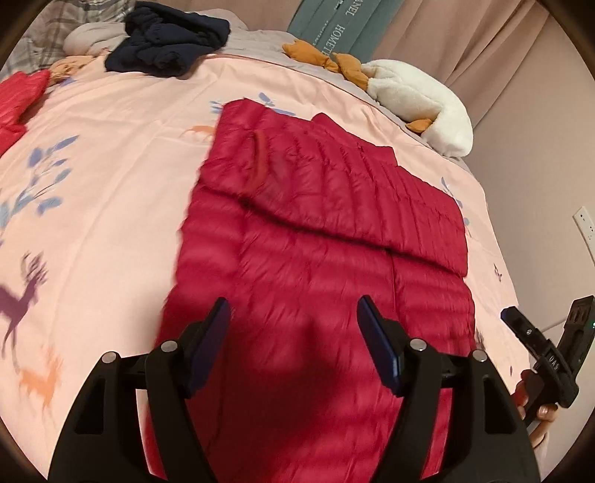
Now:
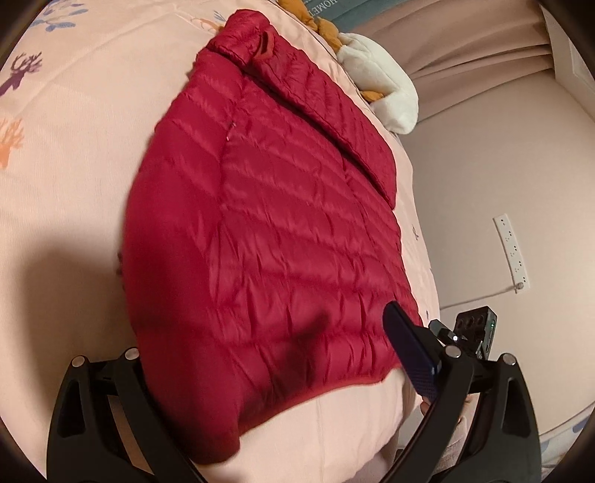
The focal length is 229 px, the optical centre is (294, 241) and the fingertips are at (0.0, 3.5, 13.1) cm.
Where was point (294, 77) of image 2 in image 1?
[304, 189]
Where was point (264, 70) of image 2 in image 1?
[259, 203]
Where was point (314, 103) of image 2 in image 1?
[336, 216]
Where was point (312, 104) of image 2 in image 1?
[334, 219]
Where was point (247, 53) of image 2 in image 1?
[240, 178]
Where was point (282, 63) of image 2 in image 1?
[282, 179]
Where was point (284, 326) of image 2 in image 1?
out of view
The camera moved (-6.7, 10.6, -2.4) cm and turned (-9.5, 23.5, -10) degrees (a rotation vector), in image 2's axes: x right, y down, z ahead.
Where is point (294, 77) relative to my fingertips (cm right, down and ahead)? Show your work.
Same point in image 1: (304, 189)
Lens distortion: noticeable, but triangulation still works here
Without the rotation = (304, 189) rotated by (9.5, -23.5, 10) degrees = (218, 136)
Parallax in x = 218 - 294 = -76 px
Pixels from centre = 218 - 294 = -76 px
Depth = (focal length × move right - pixels from centre × move ahead) / parallax = (229 × (-6.7) - (-76) × (-2.4)) / (-76) = (-1534.3 - 182.4) / (-76) = -1716.7 / (-76) = 22.6 cm
Right of the camera ≈ 0.0 cm
Down from the camera ≈ -19.9 cm
Offset = (right, down, depth) - fingertips = (0.0, -19.9, 22.6) - (0.0, 3.5, 13.1) = (0.0, -23.4, 9.5) cm
Between the fingers? no
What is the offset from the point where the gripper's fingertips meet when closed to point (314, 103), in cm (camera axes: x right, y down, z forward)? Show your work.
Same point in image 1: (336, 216)
Lens distortion: too large to triangulate
Depth by eye ≈ 24.3 cm
Right of the camera ≈ 2.4 cm
Down from the camera ≈ -16.8 cm
Offset = (right, down, depth) - fingertips = (2.4, -16.8, 24.3) - (0.0, 3.5, 13.1) = (2.4, -20.3, 11.2) cm
Between the fingers? no
